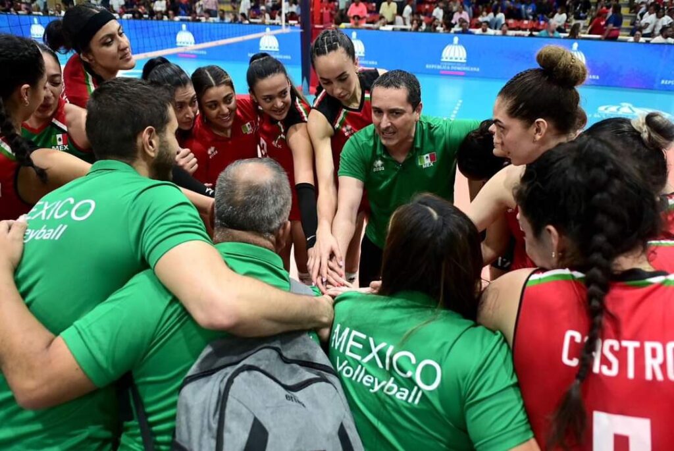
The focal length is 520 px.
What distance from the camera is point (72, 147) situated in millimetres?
2746

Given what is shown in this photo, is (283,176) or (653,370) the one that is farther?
(283,176)

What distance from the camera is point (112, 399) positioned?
1527 millimetres

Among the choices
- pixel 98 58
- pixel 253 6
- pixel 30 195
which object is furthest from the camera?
pixel 253 6

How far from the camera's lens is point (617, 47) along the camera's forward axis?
1230 centimetres

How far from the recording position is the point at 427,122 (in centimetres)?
298

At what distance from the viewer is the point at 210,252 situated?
4.77ft

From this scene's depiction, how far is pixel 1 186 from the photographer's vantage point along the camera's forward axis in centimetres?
217

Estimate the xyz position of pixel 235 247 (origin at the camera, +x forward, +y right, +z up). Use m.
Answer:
(1.62, -0.32, -0.07)

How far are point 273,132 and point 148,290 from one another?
89.7 inches

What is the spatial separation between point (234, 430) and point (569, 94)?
1917mm

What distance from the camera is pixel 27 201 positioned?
2.25 metres

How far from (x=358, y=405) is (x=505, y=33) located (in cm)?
1424

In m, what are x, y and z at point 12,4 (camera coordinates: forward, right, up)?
(16.39, -10.22, 6.96)

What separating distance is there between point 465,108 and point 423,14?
321 inches

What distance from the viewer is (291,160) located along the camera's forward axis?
3.67m

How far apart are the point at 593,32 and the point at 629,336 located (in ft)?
52.1

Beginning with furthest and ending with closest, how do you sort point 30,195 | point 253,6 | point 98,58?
point 253,6 > point 98,58 > point 30,195

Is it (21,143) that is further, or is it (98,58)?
(98,58)

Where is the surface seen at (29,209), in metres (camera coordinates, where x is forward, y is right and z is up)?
(2.32, -1.37, 0.07)

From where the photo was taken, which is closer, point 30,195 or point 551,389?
point 551,389

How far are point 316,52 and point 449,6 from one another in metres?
15.0

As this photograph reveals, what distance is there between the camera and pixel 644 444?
49.4 inches
